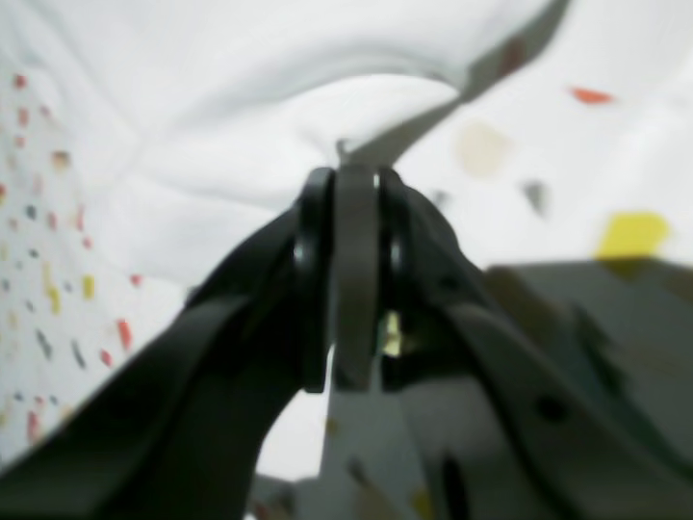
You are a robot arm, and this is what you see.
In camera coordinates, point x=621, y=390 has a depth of 8.8 cm.
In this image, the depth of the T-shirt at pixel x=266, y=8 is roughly 14.4 cm.
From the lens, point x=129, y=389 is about 6.4 cm away.
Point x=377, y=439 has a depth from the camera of 12.3 cm.
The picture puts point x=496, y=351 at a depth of 7.1 cm.
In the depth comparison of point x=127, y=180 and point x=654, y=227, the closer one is point x=654, y=227.
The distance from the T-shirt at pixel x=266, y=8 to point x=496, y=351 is 11.9 cm.
